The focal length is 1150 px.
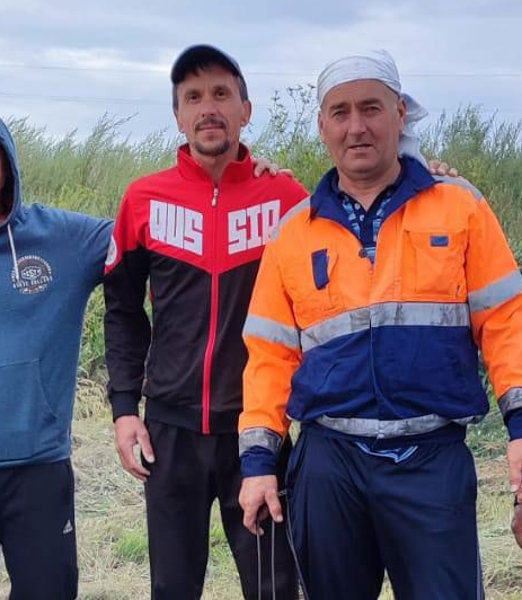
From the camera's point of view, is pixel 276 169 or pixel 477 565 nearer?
pixel 477 565

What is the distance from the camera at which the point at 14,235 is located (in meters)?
3.71

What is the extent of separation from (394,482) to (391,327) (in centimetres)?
41

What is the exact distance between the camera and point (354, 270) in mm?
3049

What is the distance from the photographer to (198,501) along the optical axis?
11.8 feet

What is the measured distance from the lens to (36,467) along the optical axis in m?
3.65

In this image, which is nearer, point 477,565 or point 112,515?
point 477,565

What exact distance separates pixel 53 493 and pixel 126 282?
0.72 meters

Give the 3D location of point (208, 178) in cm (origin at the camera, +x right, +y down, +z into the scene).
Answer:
(-16, -37, 360)

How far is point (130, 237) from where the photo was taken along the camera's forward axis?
11.9 feet

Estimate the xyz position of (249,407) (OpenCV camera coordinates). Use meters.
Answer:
(-0.03, 0.30, 3.21)

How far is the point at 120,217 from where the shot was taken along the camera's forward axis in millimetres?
3680

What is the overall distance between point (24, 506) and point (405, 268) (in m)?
1.49

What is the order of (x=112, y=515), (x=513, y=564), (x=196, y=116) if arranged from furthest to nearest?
(x=112, y=515)
(x=513, y=564)
(x=196, y=116)

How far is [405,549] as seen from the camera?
302 cm

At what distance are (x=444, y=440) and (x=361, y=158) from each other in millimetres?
776

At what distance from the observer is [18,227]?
3729 mm

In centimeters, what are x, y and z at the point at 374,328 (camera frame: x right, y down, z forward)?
(30, 8, 301)

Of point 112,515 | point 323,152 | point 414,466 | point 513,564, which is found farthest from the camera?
point 323,152

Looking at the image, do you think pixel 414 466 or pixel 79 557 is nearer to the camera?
pixel 414 466

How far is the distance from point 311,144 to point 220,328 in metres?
6.89

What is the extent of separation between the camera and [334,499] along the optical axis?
10.1ft

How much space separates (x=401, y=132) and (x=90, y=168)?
32.3ft
